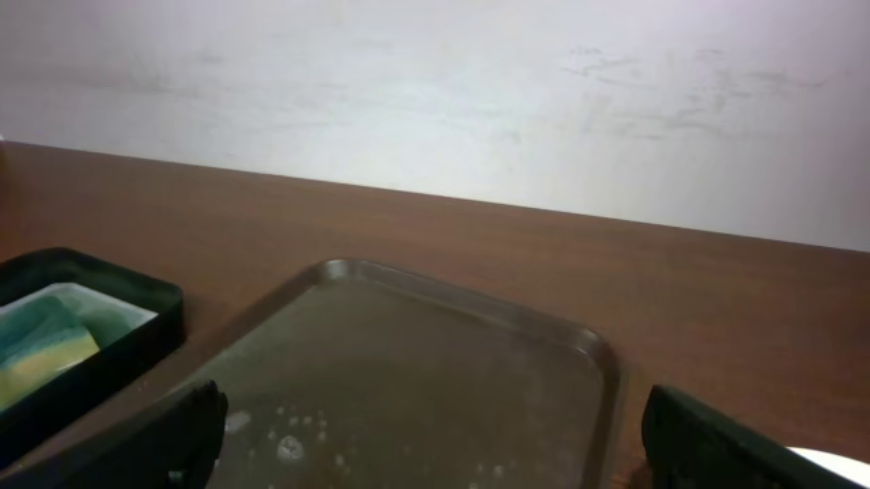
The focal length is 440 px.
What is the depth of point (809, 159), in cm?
50.1
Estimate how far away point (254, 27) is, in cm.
62.2
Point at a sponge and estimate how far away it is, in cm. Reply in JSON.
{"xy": [46, 341], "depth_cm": 31.9}
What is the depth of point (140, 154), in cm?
77.9
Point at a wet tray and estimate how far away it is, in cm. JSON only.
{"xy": [403, 382], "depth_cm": 32.9}
